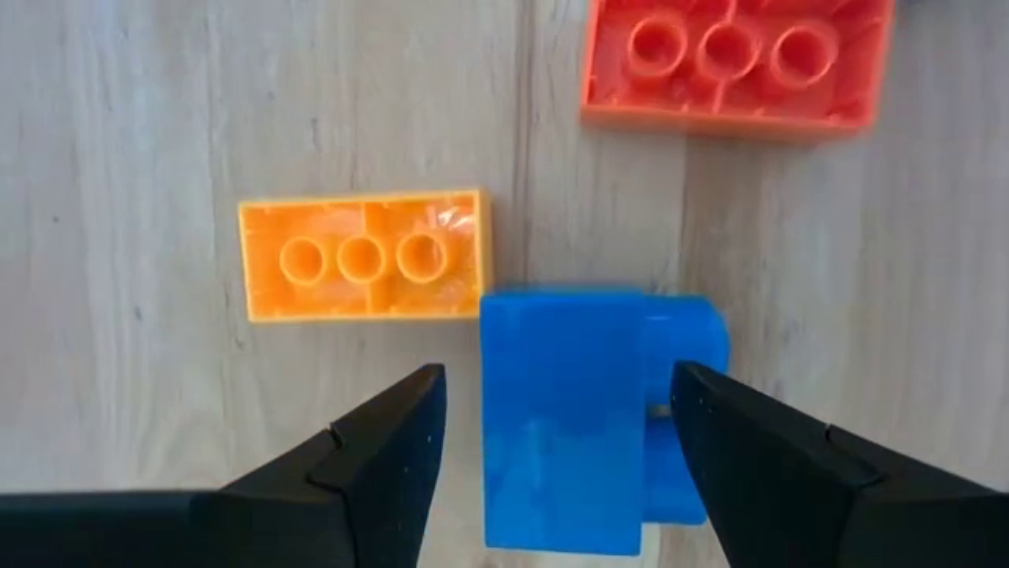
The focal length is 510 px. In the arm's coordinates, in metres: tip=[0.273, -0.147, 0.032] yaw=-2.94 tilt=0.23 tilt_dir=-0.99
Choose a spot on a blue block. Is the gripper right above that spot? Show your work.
Blue block: pixel (576, 418)
Going straight down, the gripper lands at: (556, 367)
Offset right in the picture ≈ 0.004 m
Offset up in the picture ≈ -0.013 m
Picture right, in the arm's axes = (cos(yaw), sin(yaw)) = (cos(-2.94), sin(-2.94)) = (-0.980, -0.200)
Picture up, in the arm's axes = (-sin(yaw), cos(yaw)) = (0.200, -0.980)
Move = offset right * picture right + offset up * picture up = 0.004 * (-0.980, -0.200) + (-0.013) * (0.200, -0.980) = (-0.007, 0.012) m
Goal = tip + move = (0.273, -0.147) + (-0.007, 0.012) = (0.266, -0.135) m
Length of the move = sqrt((-0.007)^2 + 0.012^2) = 0.014 m
Lined up (within 0.02 m)? 0.014 < 0.02, so yes
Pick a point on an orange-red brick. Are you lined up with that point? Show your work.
Orange-red brick: pixel (729, 59)
Going straight down, the gripper lands at: (556, 367)
Offset right in the picture ≈ 0.038 m
Offset up in the picture ≈ 0.070 m
Picture right, in the arm's axes = (cos(yaw), sin(yaw)) = (cos(-2.94), sin(-2.94)) = (-0.980, -0.200)
Picture up, in the arm's axes = (-sin(yaw), cos(yaw)) = (0.200, -0.980)
Move = offset right * picture right + offset up * picture up = 0.038 * (-0.980, -0.200) + 0.070 * (0.200, -0.980) = (-0.023, -0.076) m
Goal = tip + move = (0.273, -0.147) + (-0.023, -0.076) = (0.250, -0.223) m
Length of the move = sqrt((-0.023)^2 + (-0.076)^2) = 0.079 m
Lined up (within 0.02 m)? 0.079 >= 0.02, so no
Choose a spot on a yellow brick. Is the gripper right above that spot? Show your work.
Yellow brick: pixel (361, 257)
Going straight down, the gripper lands at: (556, 367)
Offset right in the picture ≈ -0.051 m
Offset up in the picture ≈ 0.024 m
Picture right, in the arm's axes = (cos(yaw), sin(yaw)) = (cos(-2.94), sin(-2.94)) = (-0.980, -0.200)
Picture up, in the arm's axes = (-sin(yaw), cos(yaw)) = (0.200, -0.980)
Move = offset right * picture right + offset up * picture up = -0.051 * (-0.980, -0.200) + 0.024 * (0.200, -0.980) = (0.055, -0.013) m
Goal = tip + move = (0.273, -0.147) + (0.055, -0.013) = (0.328, -0.160) m
Length of the move = sqrt(0.055^2 + (-0.013)^2) = 0.057 m
Lined up (within 0.02 m)? 0.057 >= 0.02, so no
